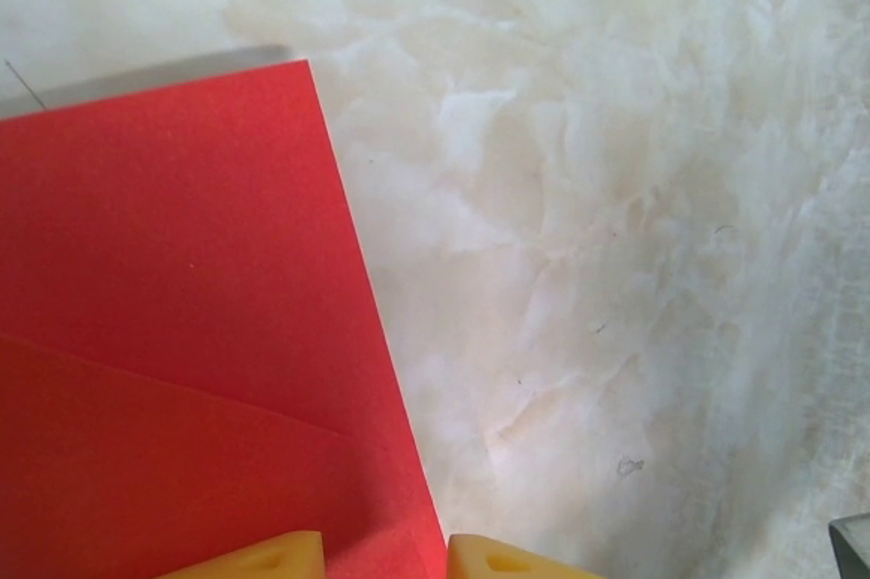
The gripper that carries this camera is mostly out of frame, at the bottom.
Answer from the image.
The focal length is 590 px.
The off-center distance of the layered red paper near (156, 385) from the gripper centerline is 3 cm left.
